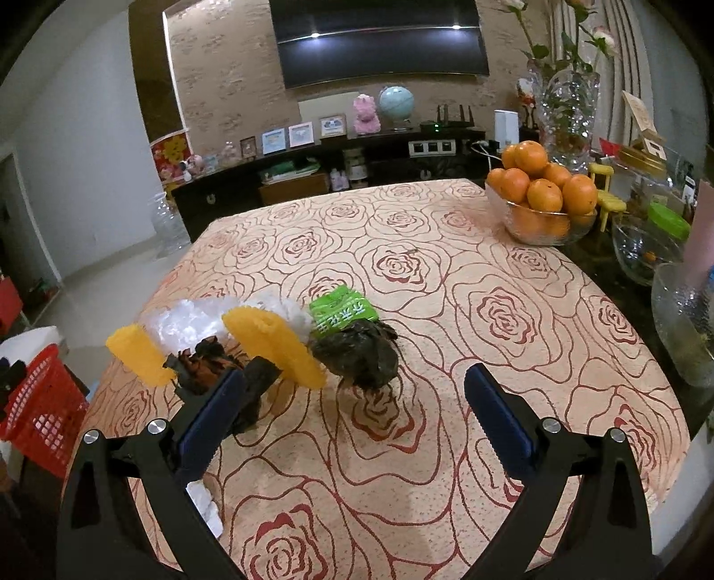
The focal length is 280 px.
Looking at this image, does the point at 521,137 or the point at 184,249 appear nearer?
the point at 521,137

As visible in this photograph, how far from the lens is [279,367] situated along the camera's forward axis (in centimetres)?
19.8

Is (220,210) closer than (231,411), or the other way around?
(231,411)

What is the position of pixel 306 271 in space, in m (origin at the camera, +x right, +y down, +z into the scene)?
(-0.063, -0.029, 0.355)

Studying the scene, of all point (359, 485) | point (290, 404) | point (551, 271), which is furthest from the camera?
point (551, 271)

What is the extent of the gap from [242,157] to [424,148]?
0.930 meters

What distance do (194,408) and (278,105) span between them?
5.910 feet

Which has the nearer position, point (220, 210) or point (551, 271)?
point (551, 271)

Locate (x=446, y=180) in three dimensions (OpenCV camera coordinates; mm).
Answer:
(214, -265, 585)

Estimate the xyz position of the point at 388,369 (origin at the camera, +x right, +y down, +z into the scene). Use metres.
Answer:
(0.022, 0.050, 0.178)

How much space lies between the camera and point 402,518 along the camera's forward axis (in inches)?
4.87

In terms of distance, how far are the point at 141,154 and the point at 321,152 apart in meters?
1.443

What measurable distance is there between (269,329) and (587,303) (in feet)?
1.044

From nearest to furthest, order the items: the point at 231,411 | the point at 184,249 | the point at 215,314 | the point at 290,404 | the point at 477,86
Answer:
the point at 231,411
the point at 290,404
the point at 215,314
the point at 477,86
the point at 184,249

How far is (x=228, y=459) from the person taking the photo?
166 mm

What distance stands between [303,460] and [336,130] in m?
1.361

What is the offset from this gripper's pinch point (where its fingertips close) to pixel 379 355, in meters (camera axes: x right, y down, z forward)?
(0.015, 0.004, 0.048)

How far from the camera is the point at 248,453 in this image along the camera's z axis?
0.561ft

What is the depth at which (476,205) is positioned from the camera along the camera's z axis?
453 mm

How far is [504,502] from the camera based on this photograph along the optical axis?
0.379 feet

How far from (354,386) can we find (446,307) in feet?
0.398

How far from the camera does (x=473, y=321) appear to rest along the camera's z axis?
0.799 feet

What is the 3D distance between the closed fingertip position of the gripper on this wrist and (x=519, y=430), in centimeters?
8.1

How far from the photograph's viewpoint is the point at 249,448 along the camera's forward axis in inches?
6.85

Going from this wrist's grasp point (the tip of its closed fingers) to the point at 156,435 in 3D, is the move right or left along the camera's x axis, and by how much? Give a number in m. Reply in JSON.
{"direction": "left", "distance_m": 0.058}

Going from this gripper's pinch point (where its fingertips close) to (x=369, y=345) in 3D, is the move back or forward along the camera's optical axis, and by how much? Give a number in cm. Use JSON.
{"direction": "forward", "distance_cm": 5.2}

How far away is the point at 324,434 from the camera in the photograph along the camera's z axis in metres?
0.180
